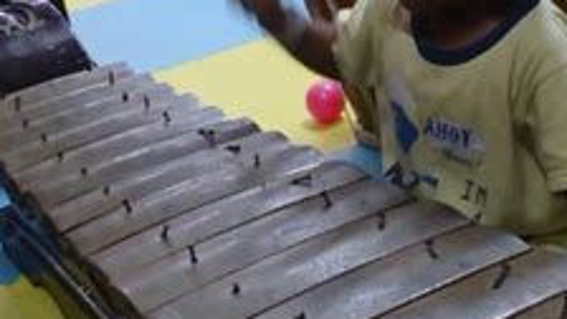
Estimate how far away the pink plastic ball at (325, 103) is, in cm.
223.8
